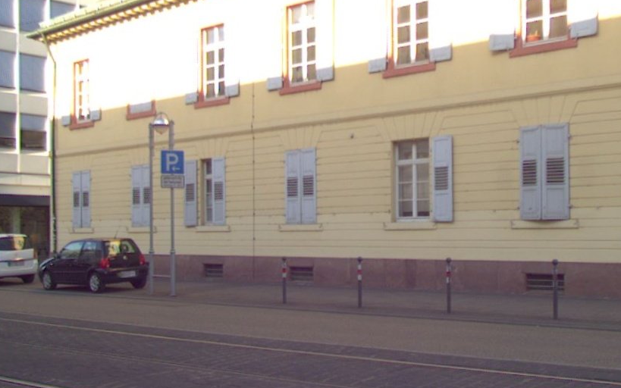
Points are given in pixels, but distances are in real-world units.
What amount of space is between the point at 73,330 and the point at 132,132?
1491 cm

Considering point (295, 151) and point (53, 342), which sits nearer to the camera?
point (53, 342)

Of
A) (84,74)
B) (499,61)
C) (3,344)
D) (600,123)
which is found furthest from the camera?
(84,74)

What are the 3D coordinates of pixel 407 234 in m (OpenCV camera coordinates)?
(2.42, 0.98, 18.74)

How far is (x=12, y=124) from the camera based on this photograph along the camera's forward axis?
41189 mm

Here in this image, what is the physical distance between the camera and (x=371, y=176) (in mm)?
19515

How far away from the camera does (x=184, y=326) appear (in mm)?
12853

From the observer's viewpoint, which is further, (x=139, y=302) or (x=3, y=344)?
(x=139, y=302)

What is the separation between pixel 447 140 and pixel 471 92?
4.01 ft

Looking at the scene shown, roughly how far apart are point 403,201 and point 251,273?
540 cm

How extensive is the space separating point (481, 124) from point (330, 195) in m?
4.64

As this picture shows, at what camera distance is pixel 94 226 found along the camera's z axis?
27.1m

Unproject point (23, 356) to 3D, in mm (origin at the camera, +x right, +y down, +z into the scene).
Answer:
(-3368, 1854, 8808)

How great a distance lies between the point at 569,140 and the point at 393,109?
4572 millimetres

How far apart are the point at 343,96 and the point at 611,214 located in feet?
24.9

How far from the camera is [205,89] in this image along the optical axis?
23924mm

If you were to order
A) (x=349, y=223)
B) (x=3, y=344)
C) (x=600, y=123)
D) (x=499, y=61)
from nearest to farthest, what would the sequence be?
(x=3, y=344) → (x=600, y=123) → (x=499, y=61) → (x=349, y=223)

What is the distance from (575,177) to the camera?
16.2 metres

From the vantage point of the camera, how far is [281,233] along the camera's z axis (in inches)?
843

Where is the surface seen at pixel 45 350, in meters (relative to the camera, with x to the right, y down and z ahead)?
(-3.38, 1.94, 9.59)

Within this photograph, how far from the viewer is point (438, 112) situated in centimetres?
1831

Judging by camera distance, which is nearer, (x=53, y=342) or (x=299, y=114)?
(x=53, y=342)

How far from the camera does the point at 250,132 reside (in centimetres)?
2226
